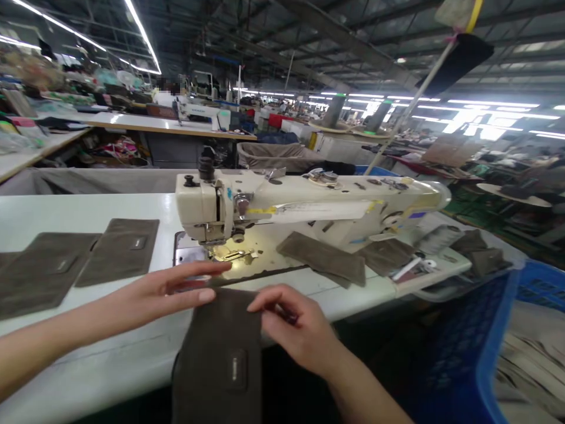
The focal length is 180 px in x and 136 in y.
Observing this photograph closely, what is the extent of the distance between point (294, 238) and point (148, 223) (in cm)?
33.5

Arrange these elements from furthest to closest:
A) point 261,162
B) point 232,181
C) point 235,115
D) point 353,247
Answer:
point 235,115
point 261,162
point 353,247
point 232,181

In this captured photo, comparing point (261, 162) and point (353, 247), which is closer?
point (353, 247)

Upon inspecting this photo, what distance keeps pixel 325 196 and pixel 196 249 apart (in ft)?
0.97

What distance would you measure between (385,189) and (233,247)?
347mm

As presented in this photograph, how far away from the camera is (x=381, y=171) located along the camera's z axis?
156.4 centimetres

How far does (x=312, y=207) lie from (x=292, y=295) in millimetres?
166

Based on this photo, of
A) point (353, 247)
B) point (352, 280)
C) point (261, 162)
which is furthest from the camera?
point (261, 162)

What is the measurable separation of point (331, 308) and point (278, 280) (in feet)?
0.37

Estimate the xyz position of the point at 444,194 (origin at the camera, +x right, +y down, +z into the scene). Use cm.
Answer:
(39.9, -5.7, 45.1)

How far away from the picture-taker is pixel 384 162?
2959mm

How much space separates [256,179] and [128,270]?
0.959ft

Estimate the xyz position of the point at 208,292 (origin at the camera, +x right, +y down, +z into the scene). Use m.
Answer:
(-0.078, 0.113, 0.196)

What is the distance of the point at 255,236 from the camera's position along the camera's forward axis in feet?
1.45

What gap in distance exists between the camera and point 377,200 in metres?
0.35

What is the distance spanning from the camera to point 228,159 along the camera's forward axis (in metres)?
1.94

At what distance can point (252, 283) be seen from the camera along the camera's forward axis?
33.4 centimetres

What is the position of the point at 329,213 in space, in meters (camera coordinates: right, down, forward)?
(0.083, 0.003, 0.324)

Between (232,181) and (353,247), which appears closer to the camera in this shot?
(232,181)

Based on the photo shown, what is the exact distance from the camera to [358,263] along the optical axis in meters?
0.41

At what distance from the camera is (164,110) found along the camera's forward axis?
7.056 feet

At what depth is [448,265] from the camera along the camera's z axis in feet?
1.62

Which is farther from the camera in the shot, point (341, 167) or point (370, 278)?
point (341, 167)
